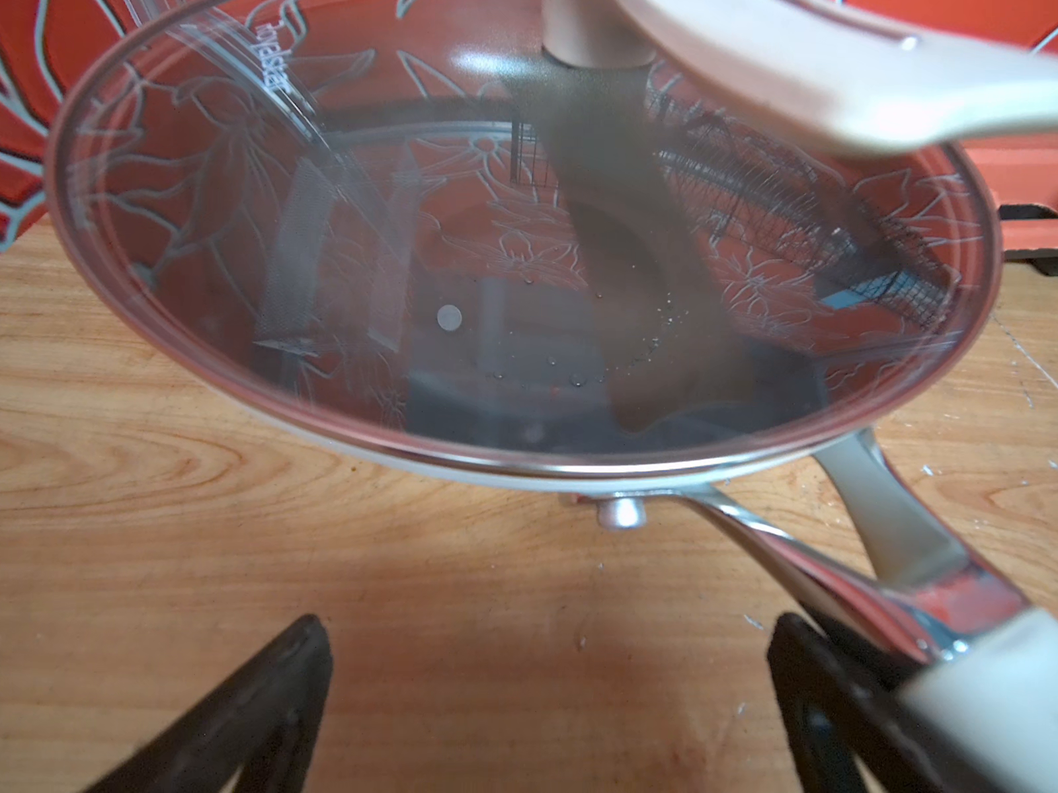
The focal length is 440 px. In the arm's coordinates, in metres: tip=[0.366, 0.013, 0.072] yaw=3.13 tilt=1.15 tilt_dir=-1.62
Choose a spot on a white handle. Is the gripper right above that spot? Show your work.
White handle: pixel (1041, 714)
Going straight down, the gripper lands at: (534, 676)
Offset right in the image ≈ 0.063 m
Offset up in the image ≈ -0.016 m
Image right, in the arm's axes = (cos(yaw), sin(yaw)) = (cos(3.13), sin(3.13)) = (-1.000, 0.012)
Image up, in the arm's axes = (-sin(yaw), cos(yaw)) = (-0.012, -1.000)
Move = offset right * image right + offset up * image up = 0.063 * (-1.000, 0.012) + (-0.016) * (-0.012, -1.000) = (-0.063, 0.017) m
Goal = tip + move = (0.366, 0.013) + (-0.063, 0.017) = (0.303, 0.030) m
Length of the move = sqrt((-0.063)^2 + 0.017^2) = 0.065 m
Lined up (within 0.02 m)? 0.065 >= 0.02, so no
